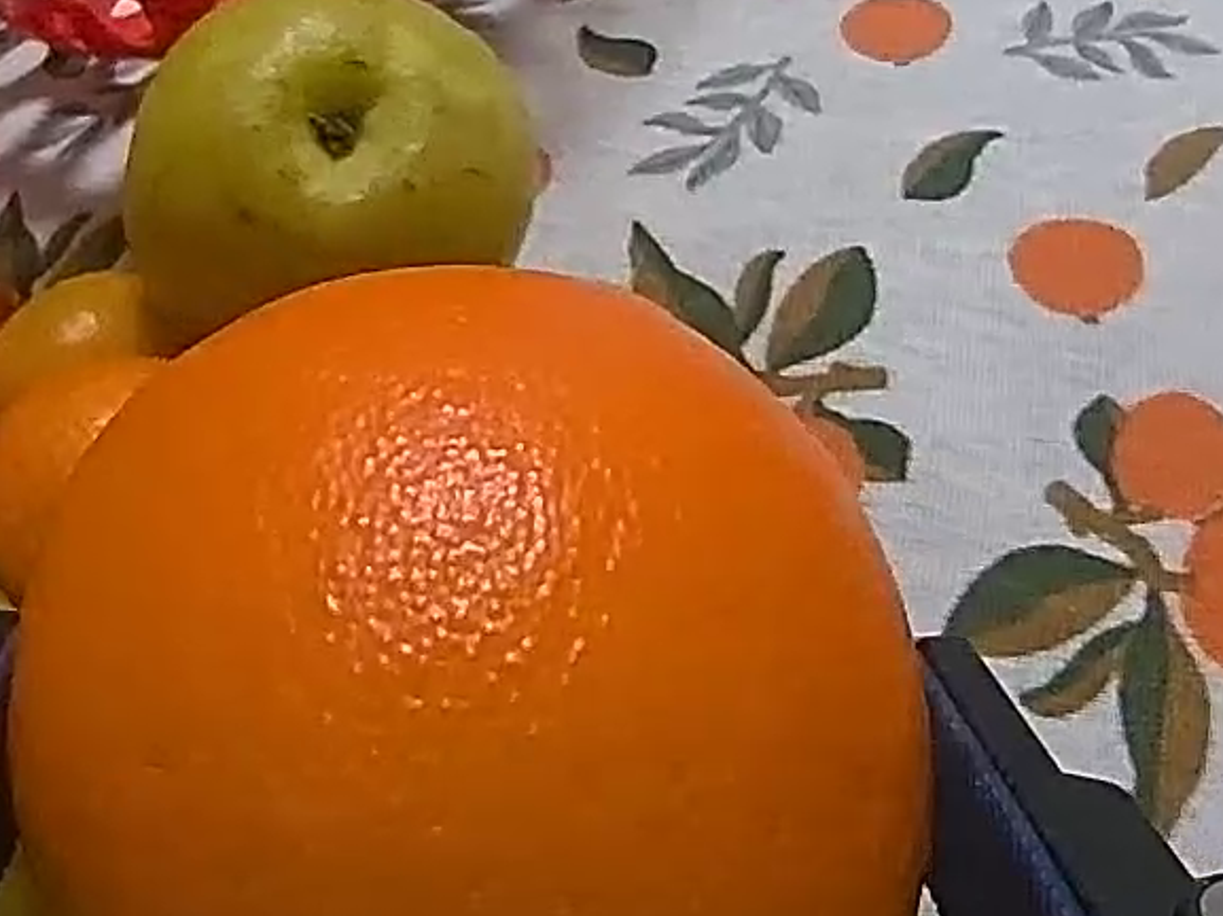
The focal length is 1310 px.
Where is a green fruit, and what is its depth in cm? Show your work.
Position in the image: (329, 132)
Opposite edges: (126, 184), (520, 92)
Size in pixels = √((520 - 126)² + (184 - 92)²) = 405 px
Physical size ≈ 5.4 cm
Depth = focal length · physical size / size in pixels = 1310 · 5.4 / 405 = 17.5 cm
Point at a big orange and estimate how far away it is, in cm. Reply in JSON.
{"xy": [471, 715], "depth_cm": 7.8}
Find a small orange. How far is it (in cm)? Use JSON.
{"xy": [34, 448], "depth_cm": 15.5}
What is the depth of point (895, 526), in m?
0.16
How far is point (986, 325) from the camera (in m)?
0.18
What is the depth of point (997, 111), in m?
0.21
